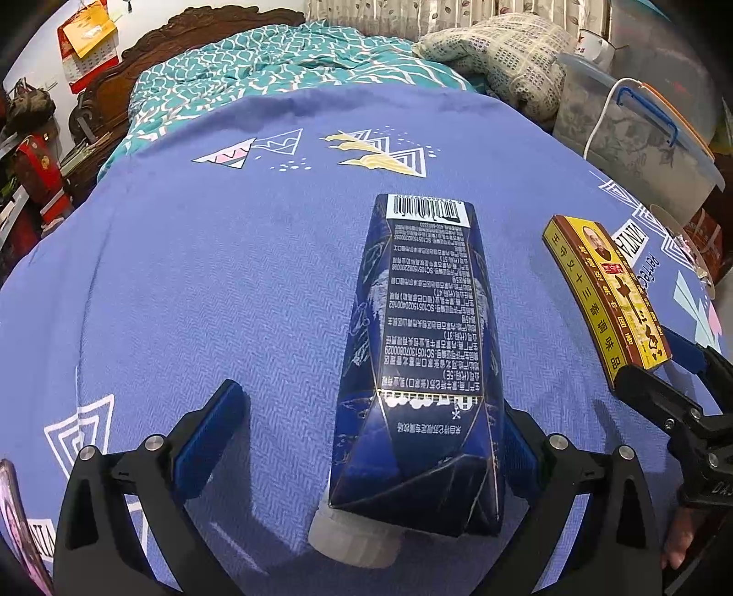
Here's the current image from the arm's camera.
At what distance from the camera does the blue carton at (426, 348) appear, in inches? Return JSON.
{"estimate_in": 2.8}
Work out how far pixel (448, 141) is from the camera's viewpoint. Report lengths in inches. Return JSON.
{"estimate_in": 10.7}
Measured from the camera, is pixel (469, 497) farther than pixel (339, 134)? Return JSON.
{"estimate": false}
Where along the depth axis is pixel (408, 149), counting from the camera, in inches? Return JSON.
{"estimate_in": 10.0}
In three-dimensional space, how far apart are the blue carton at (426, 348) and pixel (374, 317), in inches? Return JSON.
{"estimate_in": 0.7}
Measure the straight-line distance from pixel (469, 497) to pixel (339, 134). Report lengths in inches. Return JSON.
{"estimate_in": 13.5}
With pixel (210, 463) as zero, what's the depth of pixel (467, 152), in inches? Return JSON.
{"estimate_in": 7.2}
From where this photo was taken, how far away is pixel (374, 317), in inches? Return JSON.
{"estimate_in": 3.1}
